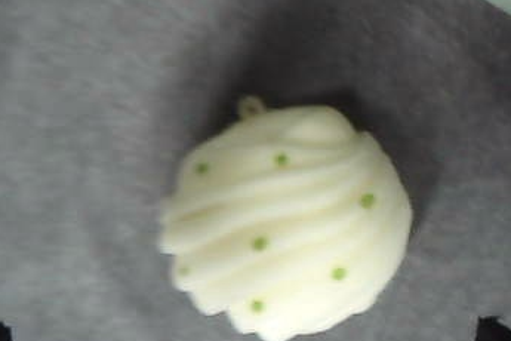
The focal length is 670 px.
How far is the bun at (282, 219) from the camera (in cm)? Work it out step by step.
Actual size ≈ 5.4 cm
Edge pixels: (189, 154), (381, 290)
Apparent size = √((381 − 189)² + (290 − 154)²) = 235 px
Distance = focal length × actual size ÷ apparent size = 670 × 5.4 ÷ 235 = 15.4 cm
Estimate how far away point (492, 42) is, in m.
0.158
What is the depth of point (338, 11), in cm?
16.0
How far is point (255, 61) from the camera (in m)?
0.165
